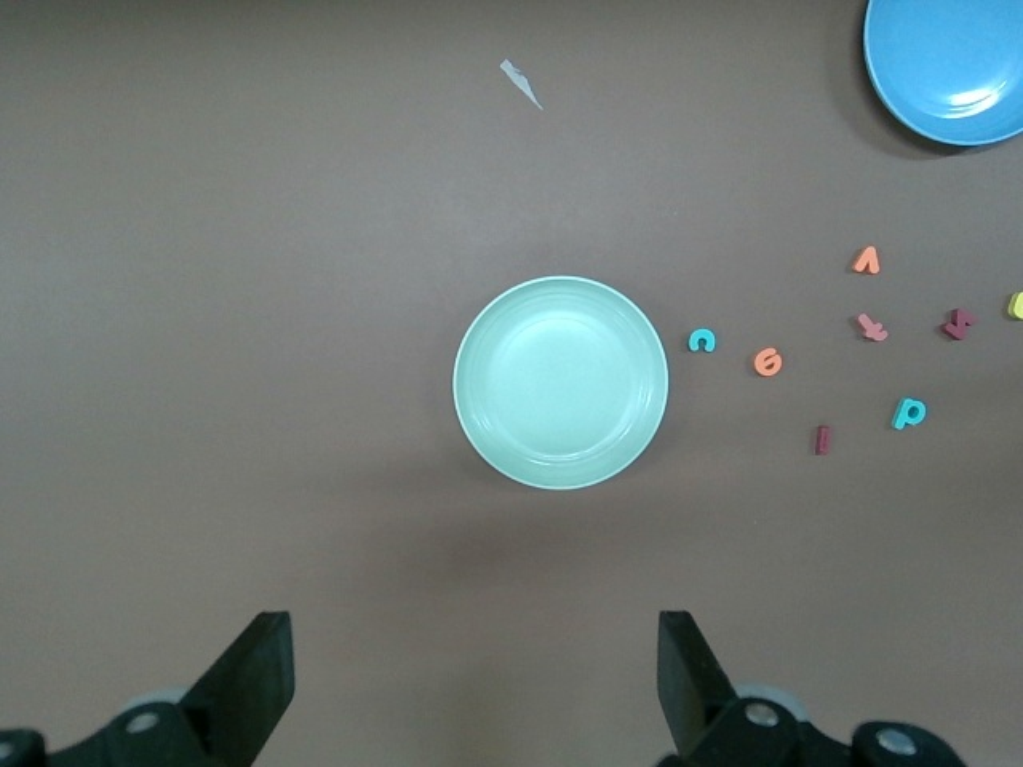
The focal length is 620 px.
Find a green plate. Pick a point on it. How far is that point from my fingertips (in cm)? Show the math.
Where the fingertips would meet: at (477, 624), depth ≈ 16.4 cm
Green plate: at (561, 384), depth ≈ 59.0 cm
Forward = object depth - fingertip depth = 59.0 - 16.4 = 42.6 cm
Right of the fingertips ≈ 5.3 cm
Down from the fingertips ≈ -6.8 cm
Straight-line distance = √(forward² + right² + down²) = √(42.6² + 5.3² + (-6.8)²) = 43.5 cm
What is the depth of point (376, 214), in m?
0.573
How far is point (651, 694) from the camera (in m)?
0.633
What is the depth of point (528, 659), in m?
0.627
